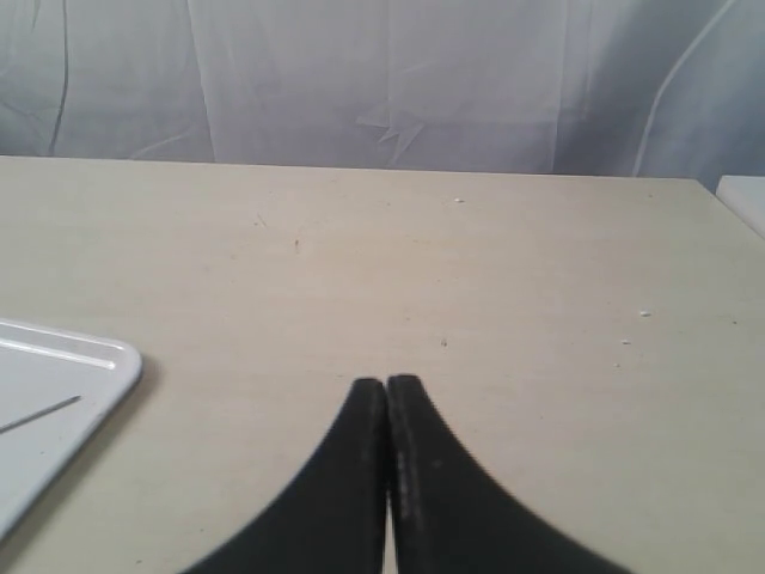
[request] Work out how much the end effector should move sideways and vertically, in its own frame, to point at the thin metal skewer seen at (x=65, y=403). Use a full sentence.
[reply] The sideways and vertical offset from the gripper's axis to the thin metal skewer seen at (x=65, y=403) is 0.191 m to the left and 0.133 m down.
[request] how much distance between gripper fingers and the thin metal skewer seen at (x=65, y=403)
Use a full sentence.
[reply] The straight-line distance between the gripper tips and the thin metal skewer seen at (x=65, y=403) is 0.313 m.
